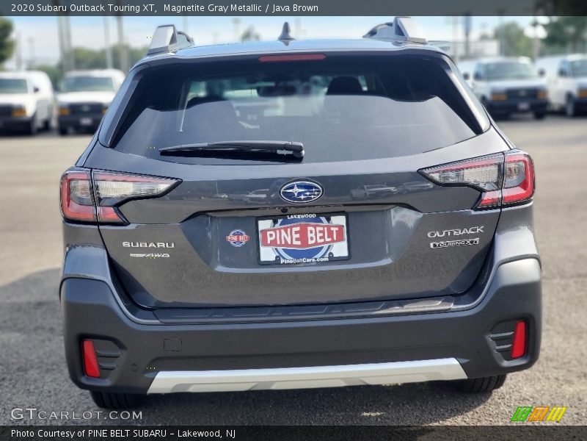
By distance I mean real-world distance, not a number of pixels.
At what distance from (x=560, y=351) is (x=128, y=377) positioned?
8.86 feet

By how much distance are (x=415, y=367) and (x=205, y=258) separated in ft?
3.10

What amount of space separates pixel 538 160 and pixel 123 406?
39.9 ft

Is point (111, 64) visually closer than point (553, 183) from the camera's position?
No

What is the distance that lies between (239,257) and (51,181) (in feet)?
36.6

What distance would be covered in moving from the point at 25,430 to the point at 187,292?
4.07 ft

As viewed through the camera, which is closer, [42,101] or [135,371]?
[135,371]

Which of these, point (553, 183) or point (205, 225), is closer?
point (205, 225)

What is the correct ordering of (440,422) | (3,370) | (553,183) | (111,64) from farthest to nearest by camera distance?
(111,64) → (553,183) → (3,370) → (440,422)

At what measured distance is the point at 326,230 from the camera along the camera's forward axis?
322cm

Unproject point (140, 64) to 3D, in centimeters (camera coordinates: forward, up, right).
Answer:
(358, 69, -68)

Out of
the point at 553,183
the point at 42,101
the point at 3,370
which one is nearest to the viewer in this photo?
the point at 3,370

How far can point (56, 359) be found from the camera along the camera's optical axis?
4.85 metres

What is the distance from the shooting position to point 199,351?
3213mm

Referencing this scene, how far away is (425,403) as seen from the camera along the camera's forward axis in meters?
4.04

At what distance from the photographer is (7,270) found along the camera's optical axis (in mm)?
7355

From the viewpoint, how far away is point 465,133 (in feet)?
11.1

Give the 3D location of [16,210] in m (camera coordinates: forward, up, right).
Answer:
(10.80, 0.13, -3.69)

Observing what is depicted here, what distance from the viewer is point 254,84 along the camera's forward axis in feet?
12.6

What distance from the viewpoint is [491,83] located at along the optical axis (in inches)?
1011

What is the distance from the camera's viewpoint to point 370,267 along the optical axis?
10.6 ft

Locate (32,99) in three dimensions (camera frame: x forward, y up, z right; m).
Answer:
(26.08, 3.88, -8.40)

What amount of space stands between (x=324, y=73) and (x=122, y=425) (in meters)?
1.90
